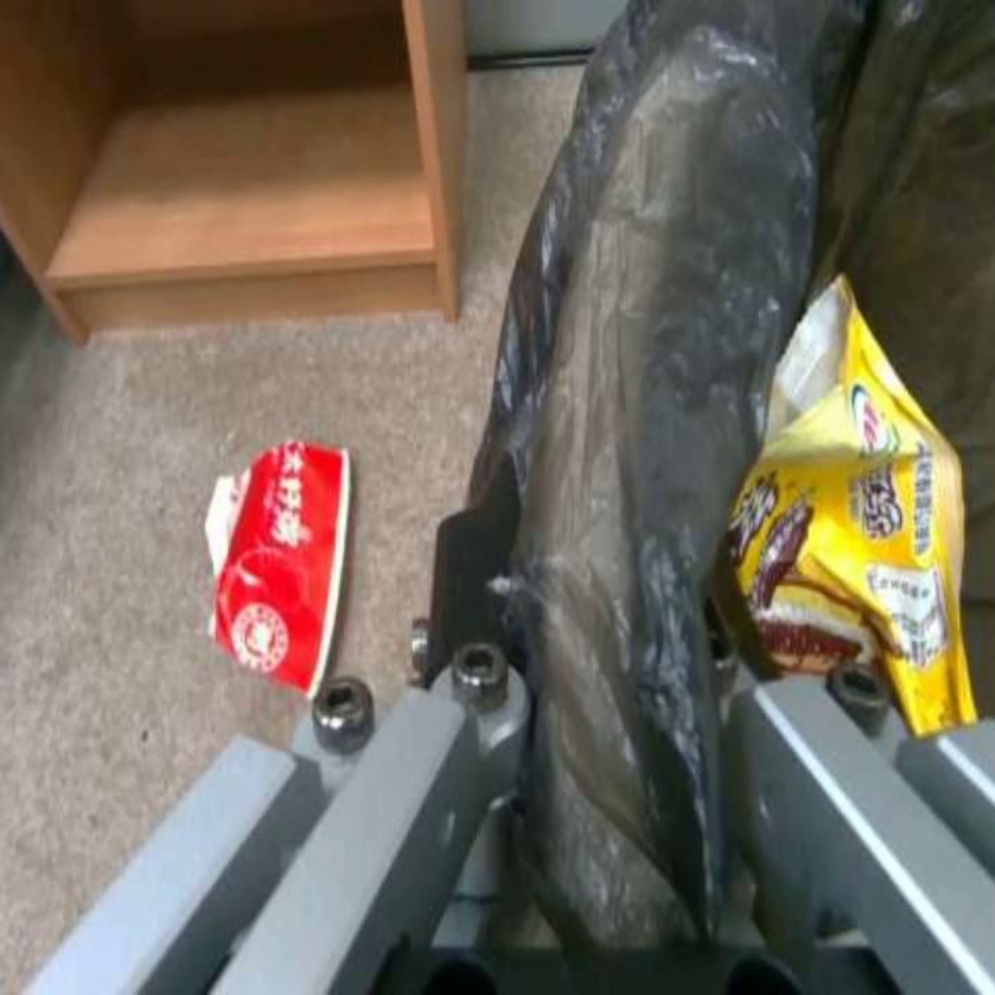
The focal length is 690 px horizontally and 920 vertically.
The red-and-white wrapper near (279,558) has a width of 10 cm.
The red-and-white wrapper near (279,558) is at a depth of 53 cm.
